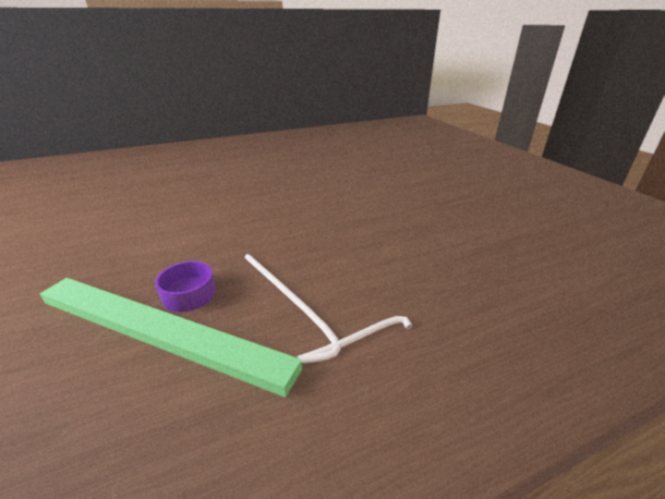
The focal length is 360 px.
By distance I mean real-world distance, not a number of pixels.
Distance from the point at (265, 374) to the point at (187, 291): 131 millimetres
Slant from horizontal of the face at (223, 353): 0 deg
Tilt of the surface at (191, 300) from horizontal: 87 deg
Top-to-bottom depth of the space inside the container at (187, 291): 20 millimetres
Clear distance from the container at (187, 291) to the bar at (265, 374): 13 millimetres
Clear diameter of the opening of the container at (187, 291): 53 millimetres
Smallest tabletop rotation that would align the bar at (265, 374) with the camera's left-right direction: 23 deg
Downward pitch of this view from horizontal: 33 deg
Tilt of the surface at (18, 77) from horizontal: 90 deg
